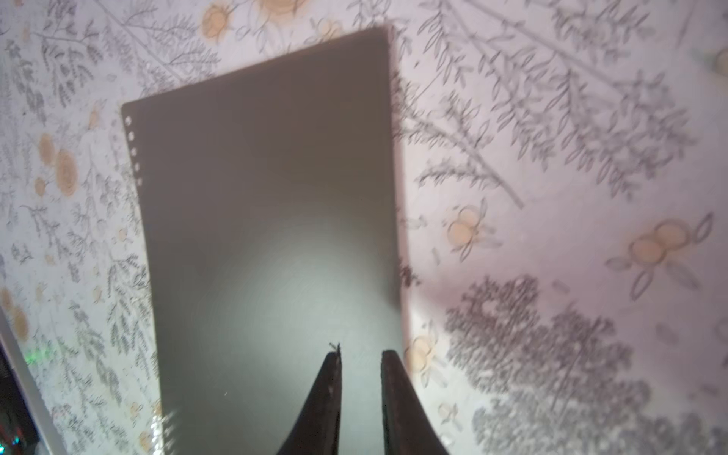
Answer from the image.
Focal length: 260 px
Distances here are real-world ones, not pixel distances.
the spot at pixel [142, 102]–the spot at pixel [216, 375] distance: 18.9 cm
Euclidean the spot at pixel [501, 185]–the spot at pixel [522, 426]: 9.4 cm
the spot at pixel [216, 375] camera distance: 17.7 cm
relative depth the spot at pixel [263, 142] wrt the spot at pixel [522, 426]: 3.8 cm
